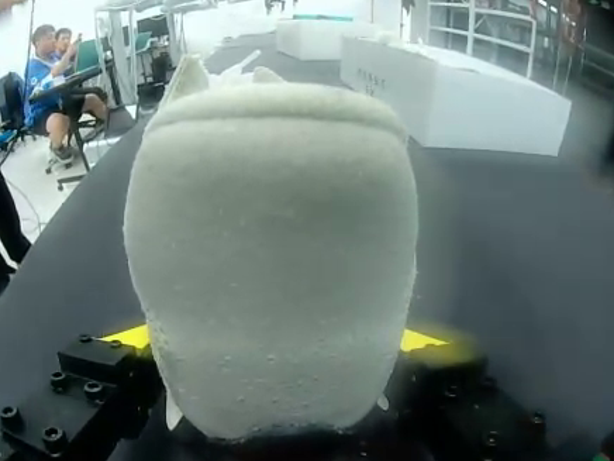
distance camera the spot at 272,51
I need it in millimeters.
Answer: 1088 mm
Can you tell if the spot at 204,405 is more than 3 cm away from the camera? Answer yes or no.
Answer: Yes
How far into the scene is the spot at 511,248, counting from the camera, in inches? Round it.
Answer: 7 in
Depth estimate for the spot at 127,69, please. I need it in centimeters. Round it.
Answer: 156 cm
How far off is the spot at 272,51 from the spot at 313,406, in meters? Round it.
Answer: 1.30 m
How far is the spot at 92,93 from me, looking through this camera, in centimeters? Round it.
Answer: 183 cm
